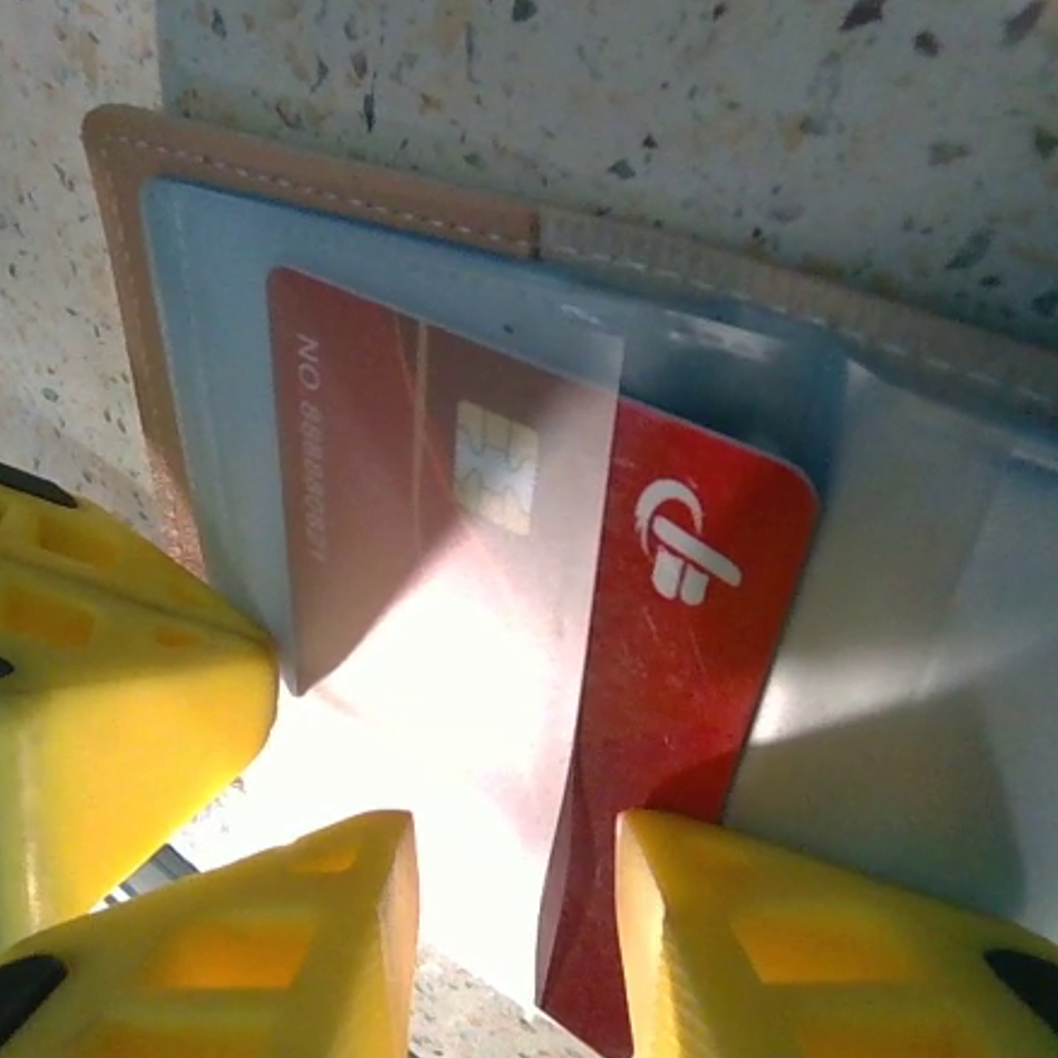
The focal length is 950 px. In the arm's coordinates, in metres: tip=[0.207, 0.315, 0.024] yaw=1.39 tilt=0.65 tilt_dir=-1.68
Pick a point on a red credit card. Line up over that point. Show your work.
Red credit card: pixel (695, 591)
Going straight down, the gripper lands at: (563, 809)
Gap right in the image ≈ 0.012 m
Gap up in the image ≈ 0.033 m
Image right, in the arm's axes = (cos(yaw), sin(yaw)) = (cos(1.39), sin(1.39)) = (0.180, 0.984)
Image up, in the arm's axes = (-sin(yaw), cos(yaw)) = (-0.984, 0.180)
Move = gap right × image right + gap up × image up = 0.012 × (0.180, 0.984) + 0.033 × (-0.984, 0.180) = (-0.030, 0.018) m
Target = tip + move = (0.207, 0.315) + (-0.030, 0.018) = (0.177, 0.333) m
Length of the move = √((-0.030)² + 0.018²) = 0.035 m
Lined up before moving (within 0.02 m)? 0.035 ≥ 0.02, so no
